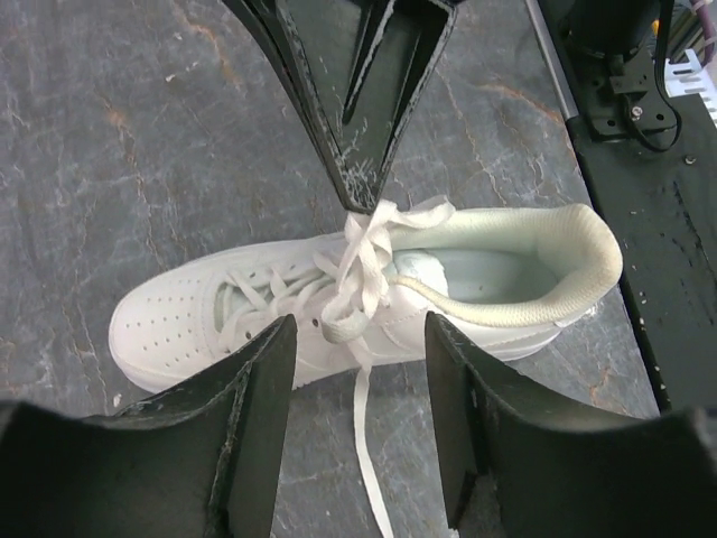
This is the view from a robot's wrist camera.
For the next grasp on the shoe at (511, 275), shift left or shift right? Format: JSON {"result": "right"}
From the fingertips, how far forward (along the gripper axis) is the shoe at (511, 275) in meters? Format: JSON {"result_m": 0.090}
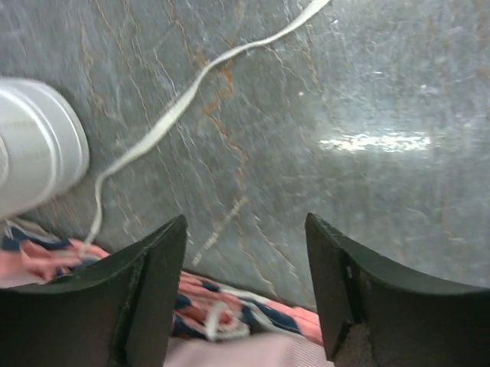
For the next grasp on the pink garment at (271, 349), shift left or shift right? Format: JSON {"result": "right"}
